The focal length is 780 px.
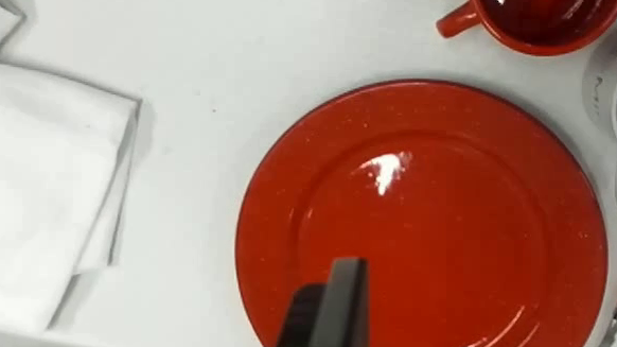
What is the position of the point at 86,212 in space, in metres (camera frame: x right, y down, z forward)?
(-0.151, 0.028, 0.569)

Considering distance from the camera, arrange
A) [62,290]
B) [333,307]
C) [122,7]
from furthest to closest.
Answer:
[62,290] → [122,7] → [333,307]

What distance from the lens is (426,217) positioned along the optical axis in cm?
53.1

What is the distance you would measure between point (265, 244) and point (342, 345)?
16.77 inches

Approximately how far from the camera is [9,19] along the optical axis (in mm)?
554

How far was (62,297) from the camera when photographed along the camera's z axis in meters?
0.592

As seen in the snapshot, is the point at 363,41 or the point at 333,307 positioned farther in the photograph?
the point at 363,41

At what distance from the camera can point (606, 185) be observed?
0.504 m

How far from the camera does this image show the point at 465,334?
0.546 meters

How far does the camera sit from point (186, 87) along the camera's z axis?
1.809 ft

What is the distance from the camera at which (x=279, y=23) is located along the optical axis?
0.527 metres

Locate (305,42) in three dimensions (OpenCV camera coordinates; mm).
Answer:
(-1, -87, 526)

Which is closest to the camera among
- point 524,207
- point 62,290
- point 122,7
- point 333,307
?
point 333,307

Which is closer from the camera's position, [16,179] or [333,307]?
[333,307]

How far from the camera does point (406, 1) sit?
0.505 m

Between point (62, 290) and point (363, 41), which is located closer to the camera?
point (363, 41)

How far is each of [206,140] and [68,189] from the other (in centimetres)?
9.9

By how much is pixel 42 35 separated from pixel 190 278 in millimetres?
194

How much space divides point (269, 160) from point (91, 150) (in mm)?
122

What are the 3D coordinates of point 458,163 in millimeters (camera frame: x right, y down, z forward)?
(101, -7, 517)

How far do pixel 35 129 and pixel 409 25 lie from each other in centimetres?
26.0

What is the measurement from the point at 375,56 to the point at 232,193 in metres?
0.141

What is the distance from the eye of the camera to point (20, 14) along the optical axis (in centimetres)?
56.1
